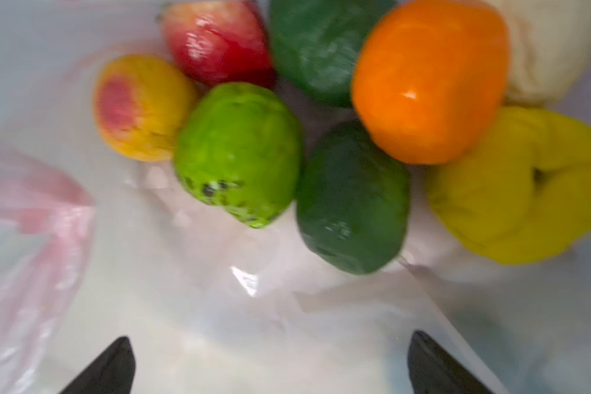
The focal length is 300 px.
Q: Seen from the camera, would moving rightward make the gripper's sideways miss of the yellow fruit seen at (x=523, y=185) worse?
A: no
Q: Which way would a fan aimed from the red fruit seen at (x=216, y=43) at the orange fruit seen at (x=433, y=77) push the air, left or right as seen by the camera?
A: right
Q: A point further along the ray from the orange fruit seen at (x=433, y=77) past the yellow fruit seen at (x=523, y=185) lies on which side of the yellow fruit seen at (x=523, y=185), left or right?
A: right
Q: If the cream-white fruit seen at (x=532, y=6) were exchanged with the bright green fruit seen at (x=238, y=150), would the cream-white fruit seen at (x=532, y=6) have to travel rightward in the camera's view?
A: no
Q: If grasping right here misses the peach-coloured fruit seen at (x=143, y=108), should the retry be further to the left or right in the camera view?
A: left
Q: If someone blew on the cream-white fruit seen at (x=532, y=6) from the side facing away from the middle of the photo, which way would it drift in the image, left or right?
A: left
